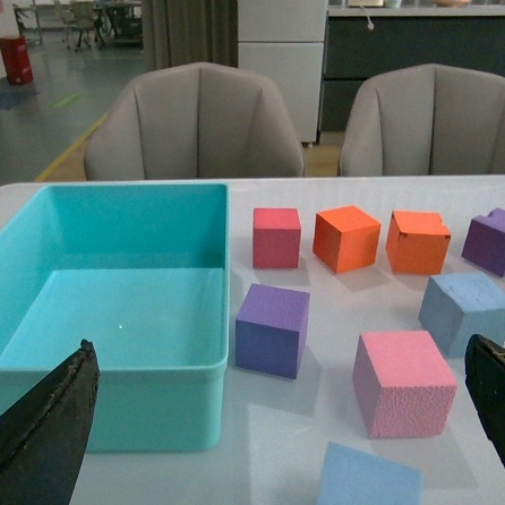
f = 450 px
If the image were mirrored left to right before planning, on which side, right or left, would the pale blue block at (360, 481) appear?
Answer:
Left.
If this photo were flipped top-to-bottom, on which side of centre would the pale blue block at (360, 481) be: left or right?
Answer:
Right.
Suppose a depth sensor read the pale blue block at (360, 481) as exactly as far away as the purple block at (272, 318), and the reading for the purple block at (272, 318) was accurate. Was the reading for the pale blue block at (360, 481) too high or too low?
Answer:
Too high.
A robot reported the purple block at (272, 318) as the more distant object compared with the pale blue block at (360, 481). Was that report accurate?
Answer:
Yes.
